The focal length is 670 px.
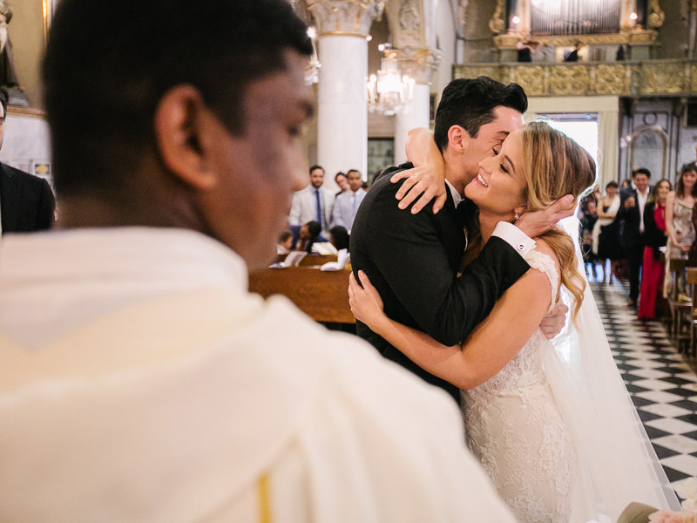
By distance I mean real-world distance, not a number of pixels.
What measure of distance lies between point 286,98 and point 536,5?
70.7 ft

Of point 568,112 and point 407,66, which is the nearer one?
point 407,66

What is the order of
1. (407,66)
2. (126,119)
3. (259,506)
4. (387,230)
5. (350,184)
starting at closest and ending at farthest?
(259,506), (126,119), (387,230), (350,184), (407,66)

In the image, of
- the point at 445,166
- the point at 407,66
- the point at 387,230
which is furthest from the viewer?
the point at 407,66

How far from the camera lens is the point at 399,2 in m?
13.5

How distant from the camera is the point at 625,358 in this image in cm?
703

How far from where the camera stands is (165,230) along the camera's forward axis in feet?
1.84

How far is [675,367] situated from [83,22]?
7.16 meters

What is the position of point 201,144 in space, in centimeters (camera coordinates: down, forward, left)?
(-10, 60, 13)

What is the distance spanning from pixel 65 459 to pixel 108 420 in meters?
0.05

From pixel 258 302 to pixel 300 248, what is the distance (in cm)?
657

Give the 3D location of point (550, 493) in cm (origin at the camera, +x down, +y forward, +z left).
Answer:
(68, 197, -59)

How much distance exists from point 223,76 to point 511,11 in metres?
21.2

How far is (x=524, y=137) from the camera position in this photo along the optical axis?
6.39 ft

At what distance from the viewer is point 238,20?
2.01ft

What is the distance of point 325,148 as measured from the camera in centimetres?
911

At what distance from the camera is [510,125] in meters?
2.21

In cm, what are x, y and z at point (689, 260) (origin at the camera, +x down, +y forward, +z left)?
(-1, 701, -359)

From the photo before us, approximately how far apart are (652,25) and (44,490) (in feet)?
71.0

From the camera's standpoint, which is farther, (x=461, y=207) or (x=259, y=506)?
(x=461, y=207)

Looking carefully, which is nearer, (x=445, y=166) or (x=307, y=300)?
(x=445, y=166)

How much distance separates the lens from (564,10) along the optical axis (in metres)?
19.9

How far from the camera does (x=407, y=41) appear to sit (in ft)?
45.6
